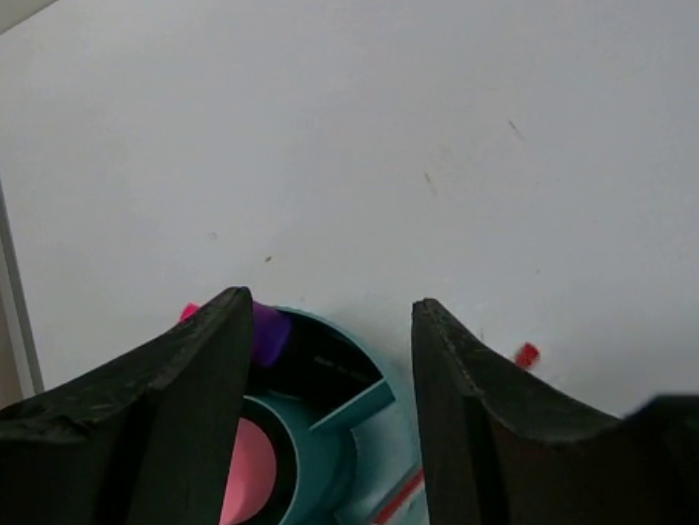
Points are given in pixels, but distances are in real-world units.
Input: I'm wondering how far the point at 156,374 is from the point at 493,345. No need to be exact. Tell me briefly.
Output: Straight line: 29 cm.
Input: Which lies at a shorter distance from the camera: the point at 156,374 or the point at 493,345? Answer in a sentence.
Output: That would be the point at 156,374.
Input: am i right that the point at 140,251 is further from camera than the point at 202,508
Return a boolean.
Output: True
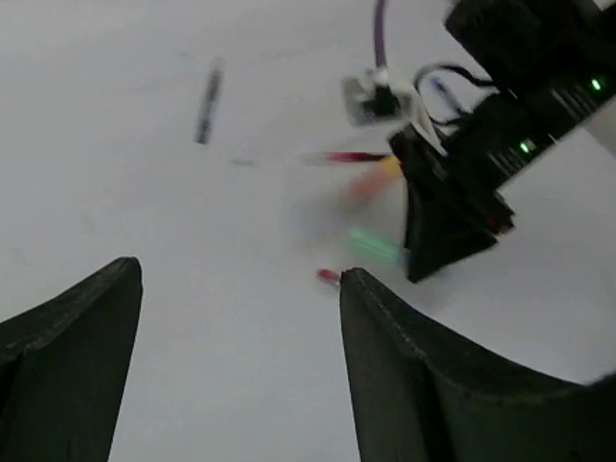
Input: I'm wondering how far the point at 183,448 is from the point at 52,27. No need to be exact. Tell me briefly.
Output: Straight line: 47 cm.
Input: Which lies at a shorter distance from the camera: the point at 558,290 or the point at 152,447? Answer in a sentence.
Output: That would be the point at 152,447.
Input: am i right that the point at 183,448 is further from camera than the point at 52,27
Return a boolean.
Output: False
